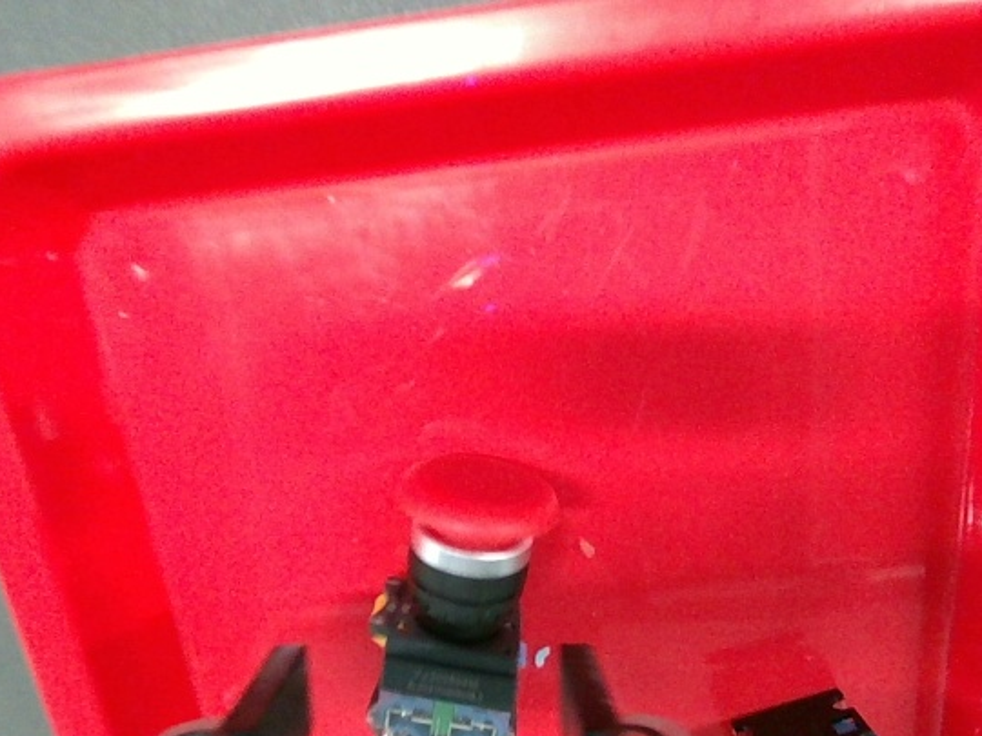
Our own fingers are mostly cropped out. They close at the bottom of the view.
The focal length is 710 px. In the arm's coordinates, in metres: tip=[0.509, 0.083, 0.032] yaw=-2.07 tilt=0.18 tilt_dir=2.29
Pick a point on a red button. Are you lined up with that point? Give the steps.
Red button: pixel (479, 500)
Going straight down, the gripper lands at: (436, 696)
Offset right in the picture ~ 0.011 m
Offset up in the picture ~ 0.047 m
Picture right, in the arm's axes = (cos(yaw), sin(yaw)) = (cos(-2.07), sin(-2.07)) = (-0.479, -0.878)
Picture up, in the arm's axes = (-sin(yaw), cos(yaw)) = (0.878, -0.479)
Move = offset right * picture right + offset up * picture up = 0.011 * (-0.479, -0.878) + 0.047 * (0.878, -0.479) = (0.036, -0.032) m
New position = tip + move = (0.509, 0.083) + (0.036, -0.032) = (0.545, 0.051) m
Length of the move = sqrt(0.036**2 + (-0.032)**2) = 0.048 m
Lined up (within 0.02 m)? 0.048 >= 0.02, so no
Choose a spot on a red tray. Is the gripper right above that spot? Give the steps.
Red tray: pixel (704, 258)
Going straight down, the gripper lands at: (436, 696)
Offset right in the picture ~ 0.064 m
Offset up in the picture ~ 0.101 m
Picture right, in the arm's axes = (cos(yaw), sin(yaw)) = (cos(-2.07), sin(-2.07)) = (-0.479, -0.878)
Picture up, in the arm's axes = (-sin(yaw), cos(yaw)) = (0.878, -0.479)
Move = offset right * picture right + offset up * picture up = 0.064 * (-0.479, -0.878) + 0.101 * (0.878, -0.479) = (0.058, -0.105) m
New position = tip + move = (0.509, 0.083) + (0.058, -0.105) = (0.567, -0.022) m
Length of the move = sqrt(0.058**2 + (-0.105)**2) = 0.120 m
Lined up (within 0.02 m)? 0.120 >= 0.02, so no
